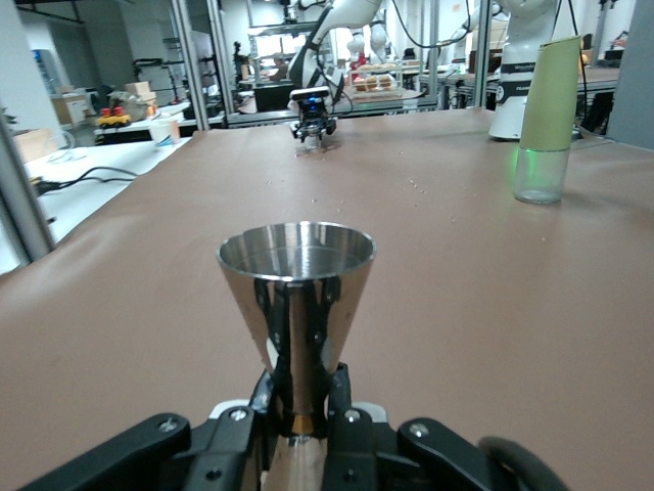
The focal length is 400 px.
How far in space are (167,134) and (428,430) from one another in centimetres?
149.9

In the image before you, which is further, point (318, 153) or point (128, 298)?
point (318, 153)

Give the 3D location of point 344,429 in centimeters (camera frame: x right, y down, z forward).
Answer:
(0.4, 5.1, 11.2)

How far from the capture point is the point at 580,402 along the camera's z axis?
280 millimetres

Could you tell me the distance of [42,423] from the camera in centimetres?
30.0

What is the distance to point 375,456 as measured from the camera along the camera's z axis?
0.321ft

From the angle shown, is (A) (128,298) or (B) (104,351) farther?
(A) (128,298)

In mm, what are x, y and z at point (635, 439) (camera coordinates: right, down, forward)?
(195, 121, 251)

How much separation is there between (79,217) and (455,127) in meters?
1.098

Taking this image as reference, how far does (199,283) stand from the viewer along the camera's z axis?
0.479 m

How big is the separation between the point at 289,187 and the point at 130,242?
330 mm

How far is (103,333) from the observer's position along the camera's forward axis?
39.9 centimetres

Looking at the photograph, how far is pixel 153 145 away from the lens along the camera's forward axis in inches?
59.92

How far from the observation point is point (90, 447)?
277mm

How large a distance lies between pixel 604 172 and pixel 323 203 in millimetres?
535

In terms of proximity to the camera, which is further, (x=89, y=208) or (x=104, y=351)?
(x=89, y=208)

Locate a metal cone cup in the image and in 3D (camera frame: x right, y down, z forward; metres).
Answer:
(295, 297), at (-0.008, 0.012, 0.097)

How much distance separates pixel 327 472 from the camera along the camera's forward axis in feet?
0.286
